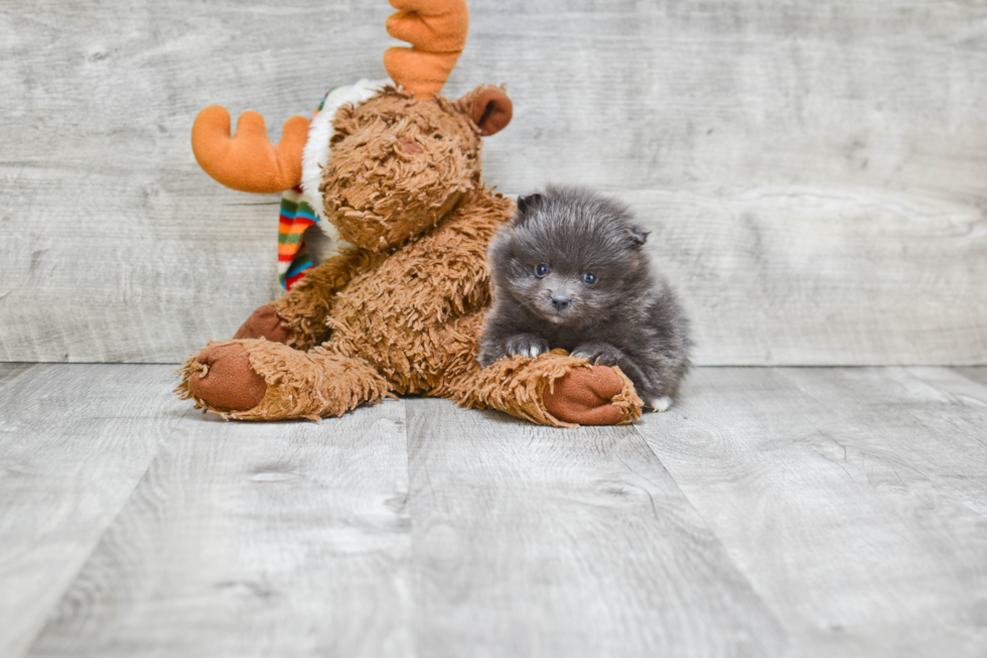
Q1. Would a ruler show the orange antler at (249, 150) as wider than 4.9 in?
A. Yes
B. No
A1. B

Q2. Give an estimate of the distance between the orange antler at (249, 150) and the gray pomeranian puppy at (584, 291).
A. 19 in
B. 12 in
A2. B

Q3. Camera distance of the gray pomeranian puppy at (584, 291)?
A. 36 in
B. 73 in
A3. A

